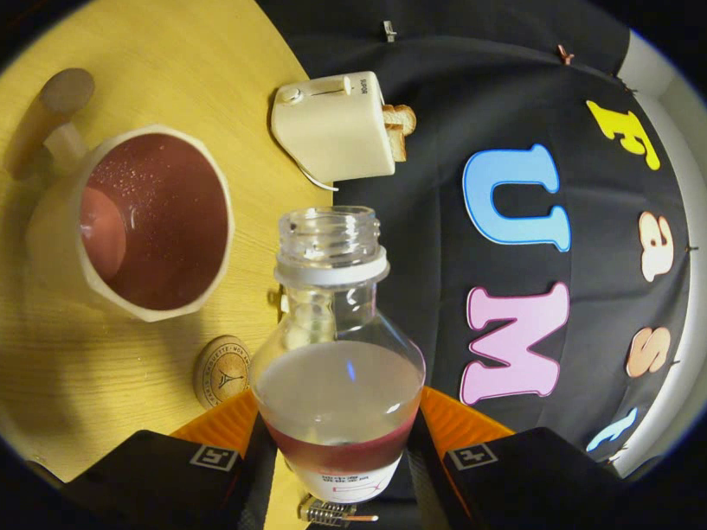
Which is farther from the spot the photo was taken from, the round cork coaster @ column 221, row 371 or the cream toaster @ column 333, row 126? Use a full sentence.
As for the round cork coaster @ column 221, row 371 and the cream toaster @ column 333, row 126, the farther away is the cream toaster.
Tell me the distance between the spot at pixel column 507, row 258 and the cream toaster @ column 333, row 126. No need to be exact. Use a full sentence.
The cream toaster @ column 333, row 126 lies at a distance from the spot at pixel column 507, row 258 of about 52 centimeters.
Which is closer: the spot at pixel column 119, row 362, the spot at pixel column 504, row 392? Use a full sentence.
Of the spot at pixel column 119, row 362 and the spot at pixel column 504, row 392, the shallower in depth is the spot at pixel column 119, row 362.
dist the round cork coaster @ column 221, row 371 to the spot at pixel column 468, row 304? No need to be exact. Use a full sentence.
Measured point to point, the round cork coaster @ column 221, row 371 and the spot at pixel column 468, row 304 are 56 centimeters apart.
